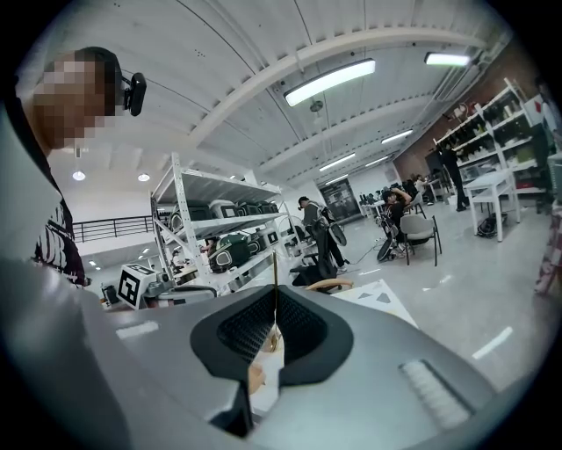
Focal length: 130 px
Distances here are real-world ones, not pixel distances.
**Question:** Quick check: how far is point (185, 184) from point (347, 268)?
**Answer:** 9.2 ft

**Question:** From this vantage point, how far off is point (246, 243)?
**Answer:** 4.0 ft

**Question:** Point (379, 140) — depth?
**Answer:** 11.4 ft

